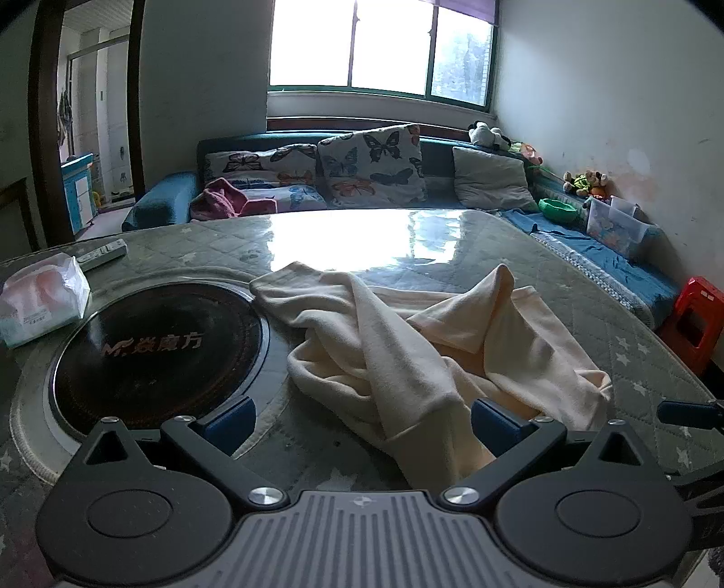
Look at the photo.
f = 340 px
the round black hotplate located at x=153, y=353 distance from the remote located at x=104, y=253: 25.9cm
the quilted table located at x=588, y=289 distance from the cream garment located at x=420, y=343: 36.5cm
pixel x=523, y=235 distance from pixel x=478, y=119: 266.3cm
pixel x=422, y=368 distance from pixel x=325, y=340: 8.7cm
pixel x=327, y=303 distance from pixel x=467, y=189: 194.8cm
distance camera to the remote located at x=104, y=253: 38.0cm
